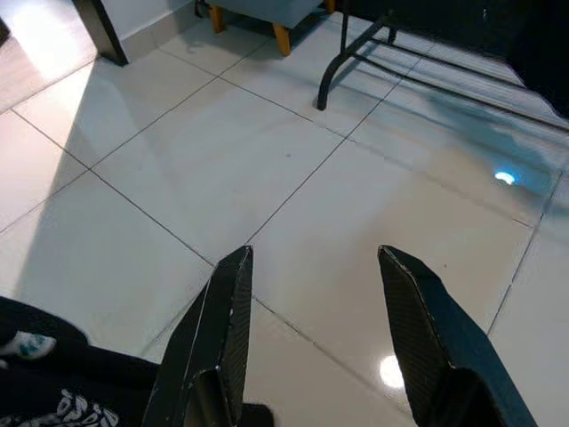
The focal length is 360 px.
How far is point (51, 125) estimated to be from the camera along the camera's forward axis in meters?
1.108

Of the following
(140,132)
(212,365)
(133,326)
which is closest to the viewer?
(212,365)

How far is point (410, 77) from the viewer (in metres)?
1.163

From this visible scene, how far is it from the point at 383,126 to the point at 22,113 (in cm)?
114.5

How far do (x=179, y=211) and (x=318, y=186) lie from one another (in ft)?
1.203

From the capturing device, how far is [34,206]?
3.076 feet

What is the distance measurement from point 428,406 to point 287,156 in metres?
0.950

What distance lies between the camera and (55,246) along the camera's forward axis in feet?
2.877

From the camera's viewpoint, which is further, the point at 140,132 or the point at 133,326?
the point at 140,132

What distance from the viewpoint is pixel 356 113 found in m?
1.100

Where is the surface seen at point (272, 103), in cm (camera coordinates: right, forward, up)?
(-4.1, 114.0, 33.3)

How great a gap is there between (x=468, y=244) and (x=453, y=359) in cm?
86.3

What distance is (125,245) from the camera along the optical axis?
34.39 inches

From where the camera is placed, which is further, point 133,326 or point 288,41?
point 288,41

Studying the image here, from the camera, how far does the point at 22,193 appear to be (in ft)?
3.157

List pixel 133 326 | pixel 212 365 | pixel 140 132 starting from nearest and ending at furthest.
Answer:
pixel 212 365 → pixel 133 326 → pixel 140 132

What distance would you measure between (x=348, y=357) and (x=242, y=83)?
3.000 ft

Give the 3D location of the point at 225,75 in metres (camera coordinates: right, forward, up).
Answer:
(-0.208, 1.234, 0.459)

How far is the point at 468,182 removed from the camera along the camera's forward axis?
0.926 meters

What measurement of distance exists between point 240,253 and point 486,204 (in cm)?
93.8

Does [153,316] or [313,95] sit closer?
[153,316]

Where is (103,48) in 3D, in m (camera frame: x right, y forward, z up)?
(-0.650, 1.267, 0.569)

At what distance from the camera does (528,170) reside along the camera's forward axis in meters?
0.947
